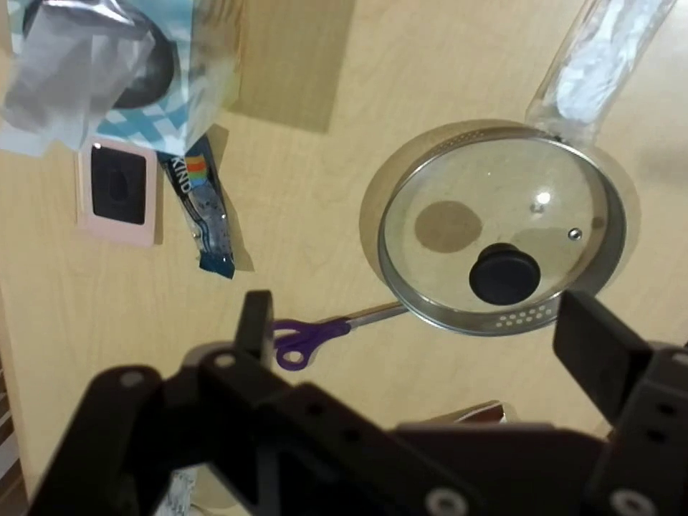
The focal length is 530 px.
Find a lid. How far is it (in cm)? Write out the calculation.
Position in the image: (540, 205)
Edge pixels: (396, 294), (597, 168)
Apparent size = √((597 - 396)² + (294 - 168)²) = 237 px
Actual size ≈ 20.6 cm
Depth = focal length × actual size / apparent size = 530 × 20.6 / 237 = 46.1 cm
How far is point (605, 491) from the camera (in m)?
0.07
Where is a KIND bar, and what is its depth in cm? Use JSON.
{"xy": [190, 169], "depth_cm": 46.9}
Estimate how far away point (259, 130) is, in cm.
46.4
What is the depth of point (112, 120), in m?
0.33
